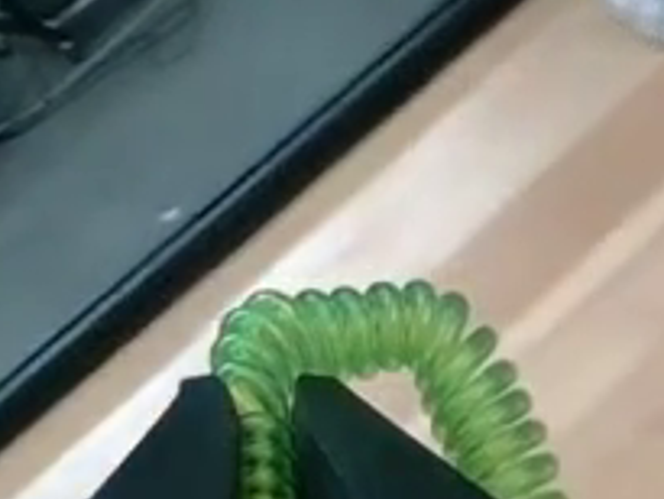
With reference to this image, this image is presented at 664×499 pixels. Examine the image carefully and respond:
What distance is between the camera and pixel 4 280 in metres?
2.31

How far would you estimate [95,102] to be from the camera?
111.53 inches

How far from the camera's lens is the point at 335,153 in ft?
1.66

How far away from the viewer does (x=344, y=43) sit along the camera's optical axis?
8.058 ft

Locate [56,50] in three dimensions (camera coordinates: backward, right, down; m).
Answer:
(-3.189, -0.863, -0.625)

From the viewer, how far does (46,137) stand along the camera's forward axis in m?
2.81

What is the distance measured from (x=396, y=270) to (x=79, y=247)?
6.423 feet

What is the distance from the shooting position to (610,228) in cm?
39.3

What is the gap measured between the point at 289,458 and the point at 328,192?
397mm

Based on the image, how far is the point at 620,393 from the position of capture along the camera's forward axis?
1.105 ft

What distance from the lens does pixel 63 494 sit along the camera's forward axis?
0.41 metres

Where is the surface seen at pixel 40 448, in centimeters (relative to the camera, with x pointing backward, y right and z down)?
(-43.1, -12.4, 8.5)

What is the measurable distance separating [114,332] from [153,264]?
37mm

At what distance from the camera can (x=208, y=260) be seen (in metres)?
0.48

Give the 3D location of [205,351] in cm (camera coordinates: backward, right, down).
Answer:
(-43.6, -5.4, 4.3)
